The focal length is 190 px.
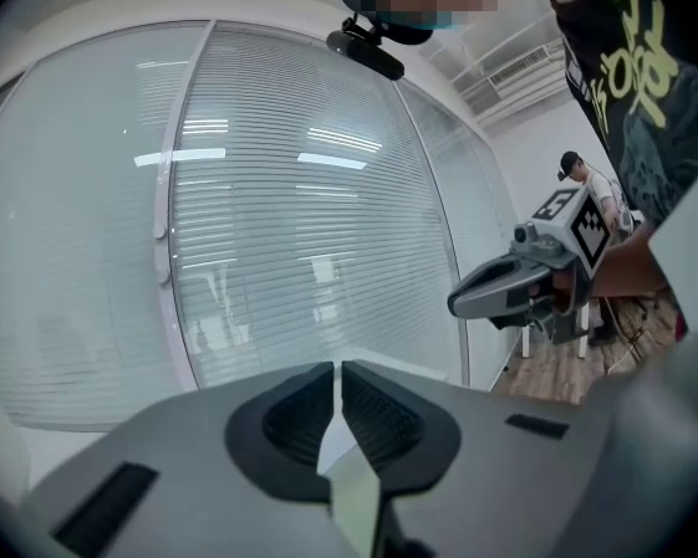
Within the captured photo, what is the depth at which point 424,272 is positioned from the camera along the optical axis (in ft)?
1.960

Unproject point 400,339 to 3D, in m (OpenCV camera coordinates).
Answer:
(0.153, 0.183, 0.540)

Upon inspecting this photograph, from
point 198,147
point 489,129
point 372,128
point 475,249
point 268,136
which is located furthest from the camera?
point 489,129

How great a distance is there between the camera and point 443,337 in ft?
2.129

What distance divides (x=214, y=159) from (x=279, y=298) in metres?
0.342

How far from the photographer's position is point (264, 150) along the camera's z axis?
0.364 m

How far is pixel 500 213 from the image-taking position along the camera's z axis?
113.6 cm

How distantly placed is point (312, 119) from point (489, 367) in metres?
1.419

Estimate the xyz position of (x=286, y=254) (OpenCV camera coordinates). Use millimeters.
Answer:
(-134, -53, 387)

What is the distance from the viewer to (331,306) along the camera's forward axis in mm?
435

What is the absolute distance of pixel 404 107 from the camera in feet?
2.129

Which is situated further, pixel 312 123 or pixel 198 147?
pixel 312 123

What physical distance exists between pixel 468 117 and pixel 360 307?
76.48 inches

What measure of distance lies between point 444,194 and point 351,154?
44.8cm

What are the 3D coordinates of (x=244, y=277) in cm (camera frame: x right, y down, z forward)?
(-20.7, -0.2, 34.0)

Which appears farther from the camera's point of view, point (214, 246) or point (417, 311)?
point (417, 311)

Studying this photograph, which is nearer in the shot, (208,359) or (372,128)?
(208,359)

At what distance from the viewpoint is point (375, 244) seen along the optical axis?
0.502 meters

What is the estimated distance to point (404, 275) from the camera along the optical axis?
0.550 metres

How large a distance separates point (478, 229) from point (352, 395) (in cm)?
106.1

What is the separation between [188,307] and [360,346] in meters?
0.397

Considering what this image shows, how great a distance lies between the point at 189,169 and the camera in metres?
0.280

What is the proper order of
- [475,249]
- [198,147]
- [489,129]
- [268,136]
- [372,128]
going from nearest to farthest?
[198,147]
[268,136]
[372,128]
[475,249]
[489,129]
